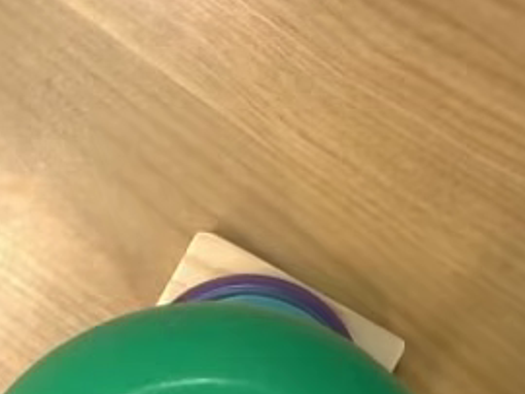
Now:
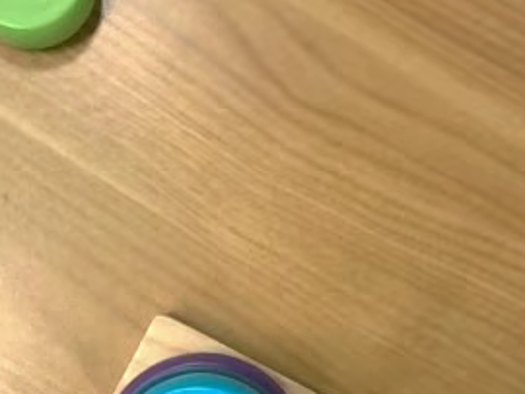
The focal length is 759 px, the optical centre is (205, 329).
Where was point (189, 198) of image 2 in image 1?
[255, 95]
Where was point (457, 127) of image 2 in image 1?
out of view
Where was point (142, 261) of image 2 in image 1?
[198, 163]
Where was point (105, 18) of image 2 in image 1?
out of view
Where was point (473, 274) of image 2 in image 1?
out of view
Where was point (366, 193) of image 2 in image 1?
[457, 99]
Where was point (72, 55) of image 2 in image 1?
out of view
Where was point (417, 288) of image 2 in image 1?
[506, 211]
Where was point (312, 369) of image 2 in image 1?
[380, 296]
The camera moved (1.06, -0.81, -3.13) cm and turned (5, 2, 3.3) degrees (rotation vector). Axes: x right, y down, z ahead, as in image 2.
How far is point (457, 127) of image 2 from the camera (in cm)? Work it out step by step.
Same point in image 1: out of view, so can't triangulate
Depth ≈ 31.9 cm
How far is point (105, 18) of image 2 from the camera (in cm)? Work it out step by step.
Same point in image 1: out of view, so can't triangulate
Depth ≈ 32.0 cm
